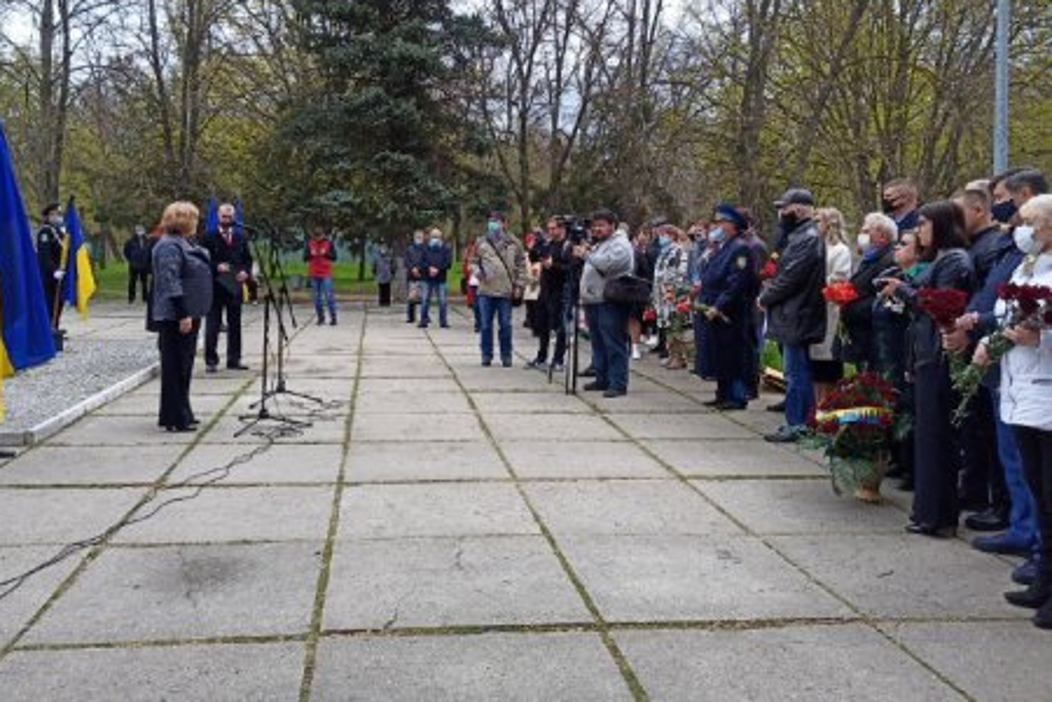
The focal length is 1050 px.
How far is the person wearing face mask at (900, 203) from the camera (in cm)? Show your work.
Endpoints: (898, 177), (902, 233)
Actual span ≈ 40.0 cm
Span in pixels = √((902 − 898)² + (233 − 177)²) = 56 px
Depth = focal length × actual span ÷ span in pixels = 1050 × 40.0 ÷ 56 = 750.0 cm
